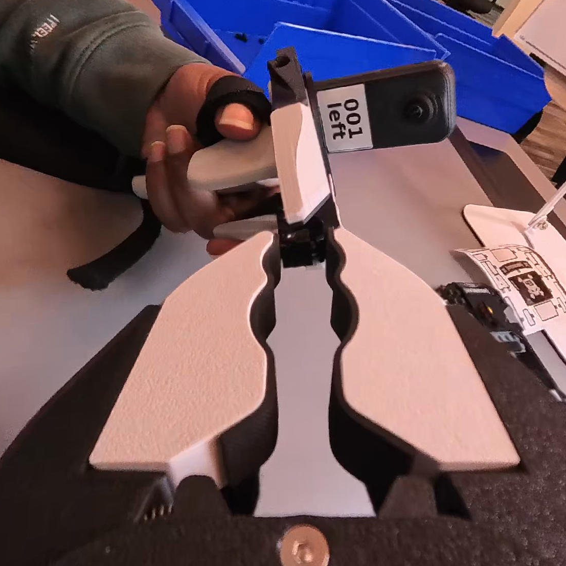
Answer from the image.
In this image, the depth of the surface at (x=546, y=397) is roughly seven centimetres.
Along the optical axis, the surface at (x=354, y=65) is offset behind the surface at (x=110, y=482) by thirty-six centimetres.
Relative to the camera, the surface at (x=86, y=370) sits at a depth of eight centimetres.
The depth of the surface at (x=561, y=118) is three hundred ninety-two centimetres.
